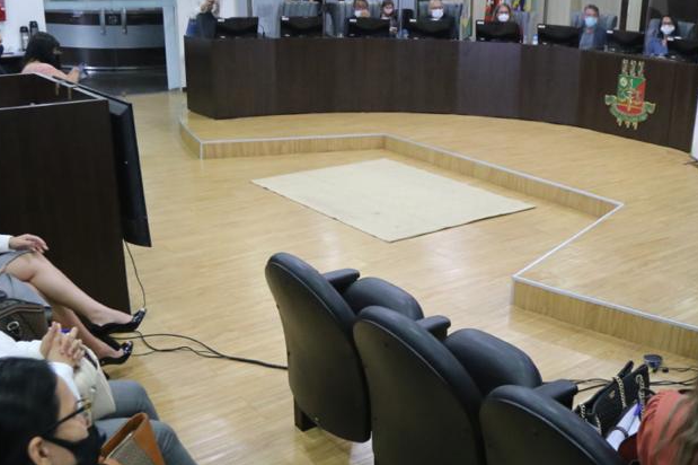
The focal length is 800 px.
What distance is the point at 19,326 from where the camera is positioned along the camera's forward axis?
2.85 meters

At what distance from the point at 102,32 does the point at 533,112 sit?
738 centimetres

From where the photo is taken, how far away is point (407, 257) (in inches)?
201

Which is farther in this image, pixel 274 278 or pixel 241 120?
pixel 241 120

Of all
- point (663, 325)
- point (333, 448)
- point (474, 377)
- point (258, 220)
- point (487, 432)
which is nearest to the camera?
point (487, 432)

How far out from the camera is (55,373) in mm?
1434

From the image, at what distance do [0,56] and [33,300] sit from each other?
4.49m

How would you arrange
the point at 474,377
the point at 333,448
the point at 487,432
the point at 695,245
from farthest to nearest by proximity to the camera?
the point at 695,245
the point at 333,448
the point at 474,377
the point at 487,432

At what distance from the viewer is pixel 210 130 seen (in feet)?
27.0

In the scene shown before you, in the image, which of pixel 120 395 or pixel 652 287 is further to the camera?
pixel 652 287

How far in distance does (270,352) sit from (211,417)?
617 millimetres

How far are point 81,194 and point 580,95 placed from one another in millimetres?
5994

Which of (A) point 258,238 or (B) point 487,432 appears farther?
(A) point 258,238

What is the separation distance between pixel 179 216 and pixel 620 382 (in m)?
4.31

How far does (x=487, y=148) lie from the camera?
24.6 feet

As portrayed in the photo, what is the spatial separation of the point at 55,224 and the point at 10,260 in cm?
43

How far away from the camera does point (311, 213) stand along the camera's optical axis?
600 centimetres

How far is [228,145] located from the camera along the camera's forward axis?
7758mm

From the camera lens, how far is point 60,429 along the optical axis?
1385mm

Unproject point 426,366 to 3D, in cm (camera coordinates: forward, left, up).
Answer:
(205, -20, -35)

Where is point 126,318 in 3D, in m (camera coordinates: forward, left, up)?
(3.68, 0.98, -0.39)

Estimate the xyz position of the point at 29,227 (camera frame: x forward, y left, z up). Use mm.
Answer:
(3725, 1408, 22)

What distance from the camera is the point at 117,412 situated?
2.54 m
